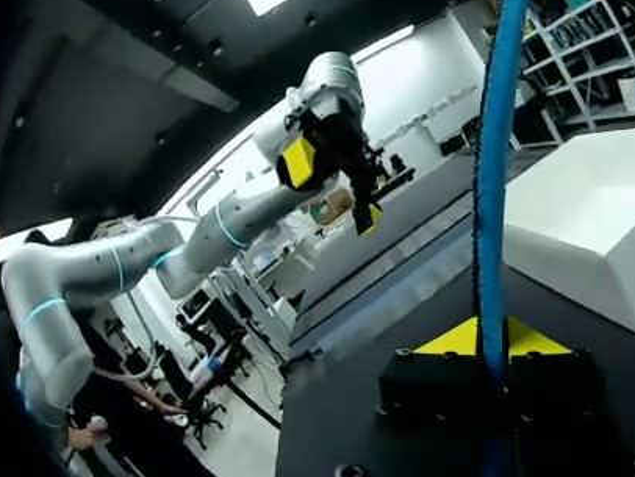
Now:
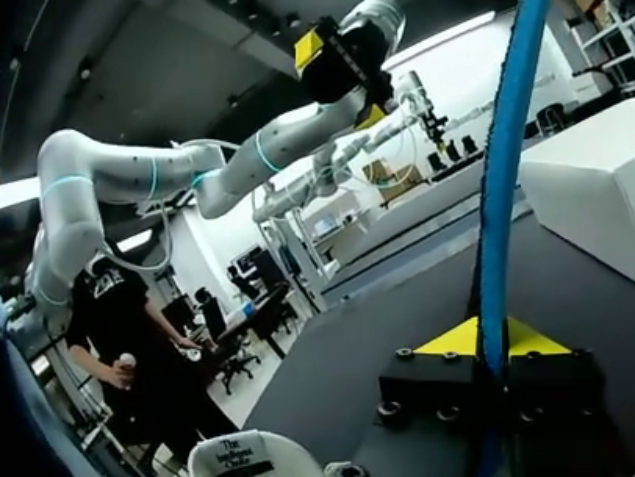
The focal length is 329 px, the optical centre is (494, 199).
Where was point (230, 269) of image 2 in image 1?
[178, 318]
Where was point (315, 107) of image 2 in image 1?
[276, 180]
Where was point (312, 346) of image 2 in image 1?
[306, 409]
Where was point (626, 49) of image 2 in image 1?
[547, 54]
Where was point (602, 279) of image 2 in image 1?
[586, 320]
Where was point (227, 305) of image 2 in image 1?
[183, 357]
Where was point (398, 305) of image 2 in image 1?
[386, 359]
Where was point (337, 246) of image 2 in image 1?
[280, 281]
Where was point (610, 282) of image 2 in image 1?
[594, 323]
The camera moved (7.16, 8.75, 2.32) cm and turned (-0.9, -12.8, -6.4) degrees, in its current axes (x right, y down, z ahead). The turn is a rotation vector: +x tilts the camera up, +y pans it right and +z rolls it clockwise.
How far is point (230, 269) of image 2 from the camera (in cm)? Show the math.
Same point in image 1: (178, 318)
Lens distortion: too large to triangulate
Depth ≈ 312.0 cm
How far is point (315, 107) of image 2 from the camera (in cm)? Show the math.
Same point in image 1: (276, 180)
Lens distortion: too large to triangulate
Depth ≈ 53.0 cm
